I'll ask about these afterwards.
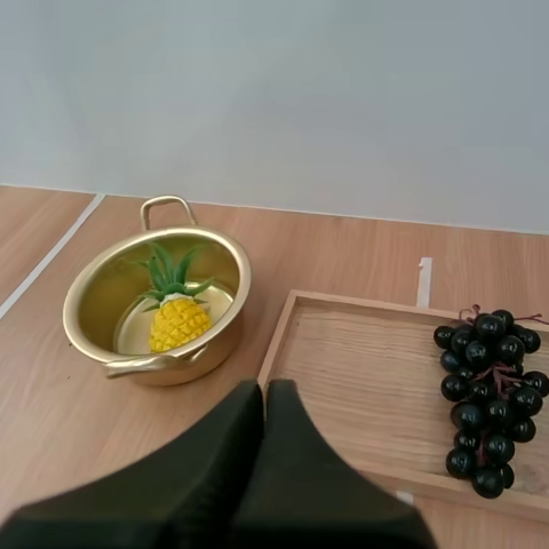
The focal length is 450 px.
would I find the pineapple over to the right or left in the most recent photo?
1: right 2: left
2
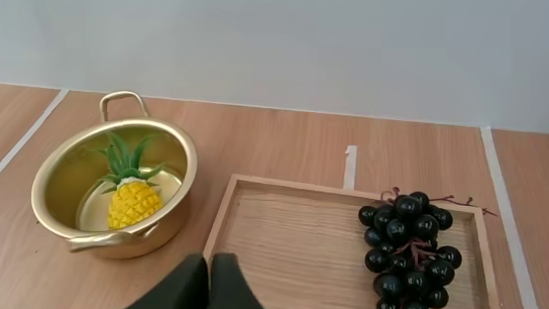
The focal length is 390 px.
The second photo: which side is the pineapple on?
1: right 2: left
2
